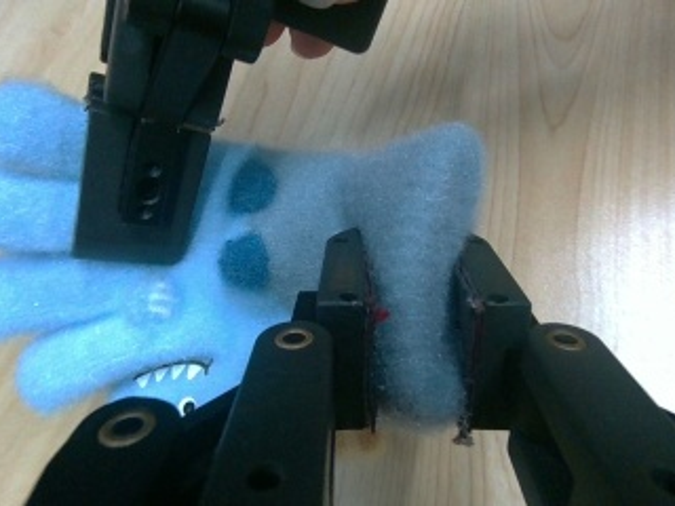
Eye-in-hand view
In this picture, how far from the camera is the spot at x=214, y=294, in m? Answer: 0.112
How far away does the spot at x=3, y=420 sit from the point where this was shot, in m? Answer: 0.179
Depth comparison between the spot at x=589, y=372 and the spot at x=161, y=167: which is farther? Answer: spot at x=161, y=167
Give me the direct distance from the spot at x=3, y=420 to the spot at x=589, y=372. [m] Answer: 0.205
Depth ordering question: the spot at x=368, y=401 in front of the spot at x=654, y=20 relative to the camera? True or false? Answer: true
Find the distance between the spot at x=503, y=298 and the camera. [m] Answer: 0.071
Estimate how far the spot at x=503, y=298 lies from the spot at x=161, y=167 in the physical scene. [m] Answer: 0.079
